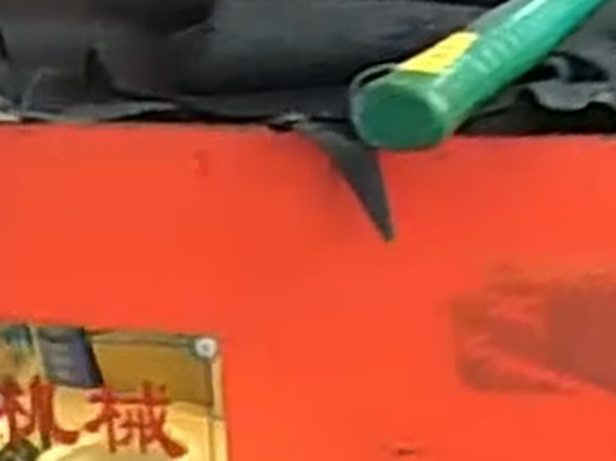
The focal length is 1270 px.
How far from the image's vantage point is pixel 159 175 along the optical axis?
48.8 cm

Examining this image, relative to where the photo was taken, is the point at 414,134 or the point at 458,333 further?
the point at 458,333

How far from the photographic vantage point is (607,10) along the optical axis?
1.745 ft

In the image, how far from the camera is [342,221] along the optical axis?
467 mm

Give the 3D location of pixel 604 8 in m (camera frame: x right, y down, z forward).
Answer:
(0.123, -0.092, 0.531)

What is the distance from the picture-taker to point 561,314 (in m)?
0.455

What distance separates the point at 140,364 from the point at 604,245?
7.60 inches

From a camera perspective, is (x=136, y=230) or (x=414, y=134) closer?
(x=414, y=134)

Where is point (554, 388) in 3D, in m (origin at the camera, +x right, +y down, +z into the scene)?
(0.091, 0.058, 0.461)

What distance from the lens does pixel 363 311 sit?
477mm

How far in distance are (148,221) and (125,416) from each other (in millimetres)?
86

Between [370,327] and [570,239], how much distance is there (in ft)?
0.274

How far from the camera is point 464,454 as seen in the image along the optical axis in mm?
482

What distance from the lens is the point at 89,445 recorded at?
1.744 feet

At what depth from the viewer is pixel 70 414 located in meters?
0.532

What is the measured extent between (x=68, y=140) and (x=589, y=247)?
201 millimetres

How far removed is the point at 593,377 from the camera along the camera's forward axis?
0.457 metres

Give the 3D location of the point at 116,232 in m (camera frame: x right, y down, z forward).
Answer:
(-0.074, 0.001, 0.501)

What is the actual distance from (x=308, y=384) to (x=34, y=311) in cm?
11.7

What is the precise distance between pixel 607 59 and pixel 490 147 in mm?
64
